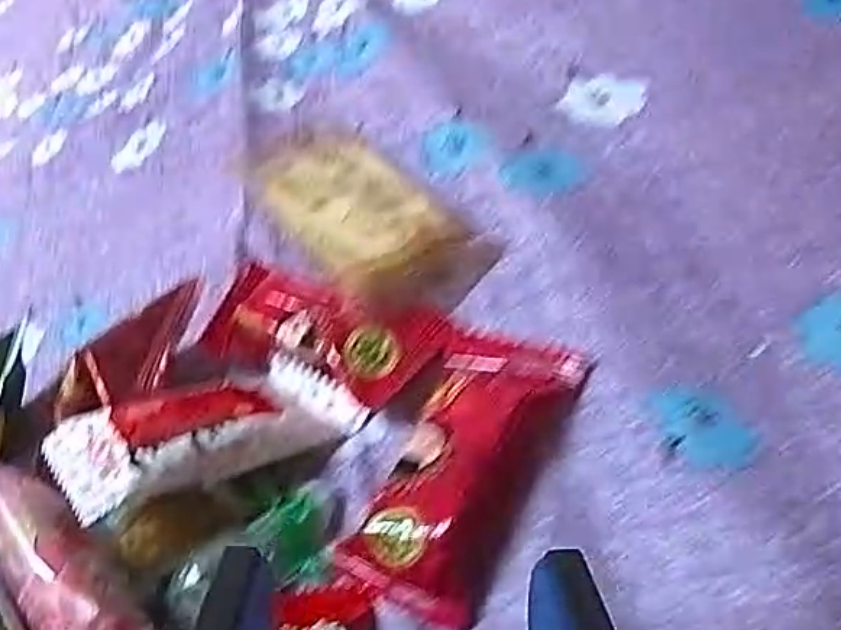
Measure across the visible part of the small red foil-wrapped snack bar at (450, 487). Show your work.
Physical span ≈ 6.7 cm
Opposite edges: (396, 604), (518, 342)
Span in pixels = √((518 − 396)² + (604 − 342)²) = 289 px
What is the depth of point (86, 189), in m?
0.352
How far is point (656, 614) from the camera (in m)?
0.170
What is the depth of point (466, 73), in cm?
29.0
